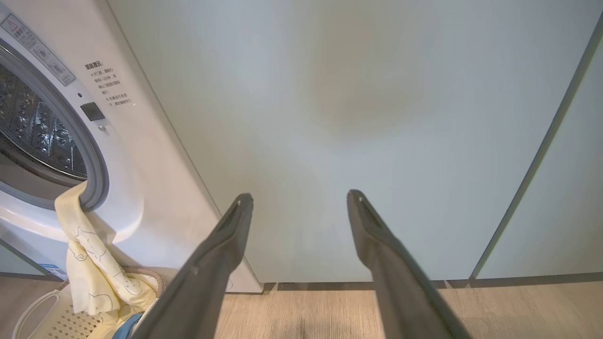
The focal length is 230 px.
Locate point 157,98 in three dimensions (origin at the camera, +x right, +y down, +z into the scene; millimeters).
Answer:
(-156, -79, 242)

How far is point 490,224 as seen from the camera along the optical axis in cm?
33.3

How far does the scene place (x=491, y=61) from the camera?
19.9cm

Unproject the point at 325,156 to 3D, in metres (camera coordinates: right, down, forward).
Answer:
(0.028, -0.017, 0.273)

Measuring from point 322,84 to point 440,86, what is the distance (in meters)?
0.11

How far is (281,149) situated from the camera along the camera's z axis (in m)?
0.27

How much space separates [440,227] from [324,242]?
0.18 metres

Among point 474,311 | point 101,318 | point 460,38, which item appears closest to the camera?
point 460,38

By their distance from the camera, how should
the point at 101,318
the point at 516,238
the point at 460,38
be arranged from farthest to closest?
the point at 101,318
the point at 516,238
the point at 460,38

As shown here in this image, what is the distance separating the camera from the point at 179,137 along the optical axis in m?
0.27

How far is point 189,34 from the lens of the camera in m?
0.20

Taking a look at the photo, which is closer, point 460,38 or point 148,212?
point 460,38

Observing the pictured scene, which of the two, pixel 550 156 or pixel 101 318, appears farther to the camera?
pixel 101 318

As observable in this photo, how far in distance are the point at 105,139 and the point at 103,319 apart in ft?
1.69

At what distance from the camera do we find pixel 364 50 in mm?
199

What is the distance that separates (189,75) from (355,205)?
214 millimetres

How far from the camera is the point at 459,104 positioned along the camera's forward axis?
225 millimetres

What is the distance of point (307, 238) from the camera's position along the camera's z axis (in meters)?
0.38

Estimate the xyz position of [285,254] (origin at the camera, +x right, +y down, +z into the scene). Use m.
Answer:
(-0.031, 0.151, 0.414)

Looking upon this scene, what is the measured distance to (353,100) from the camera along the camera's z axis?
228mm

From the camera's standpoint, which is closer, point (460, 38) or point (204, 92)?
point (460, 38)

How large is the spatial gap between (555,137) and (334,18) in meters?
0.27

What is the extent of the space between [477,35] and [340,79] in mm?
119
